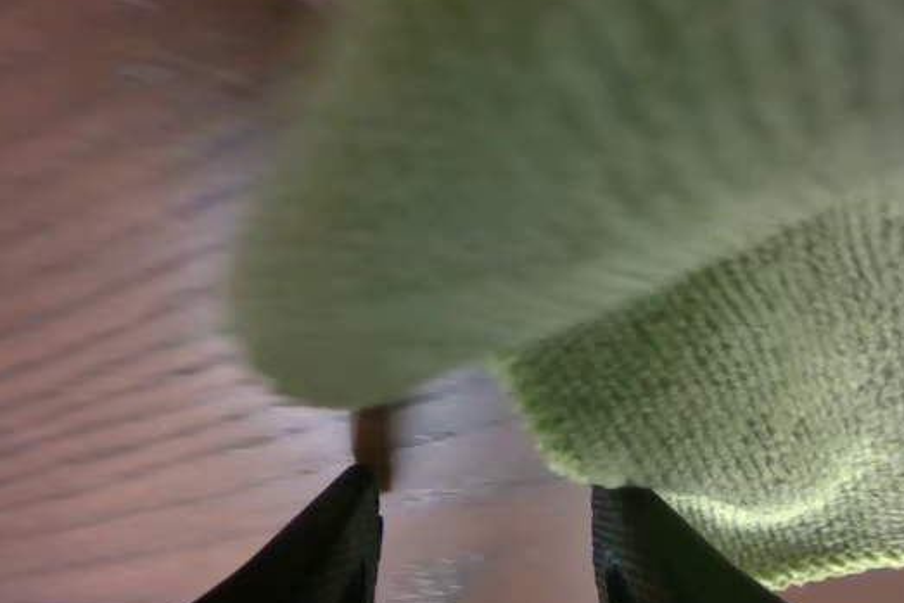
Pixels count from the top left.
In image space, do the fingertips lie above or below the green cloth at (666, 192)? Below
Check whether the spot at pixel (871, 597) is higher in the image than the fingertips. No
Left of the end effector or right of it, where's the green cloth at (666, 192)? Right
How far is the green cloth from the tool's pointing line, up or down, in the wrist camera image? Up by 0.054 m
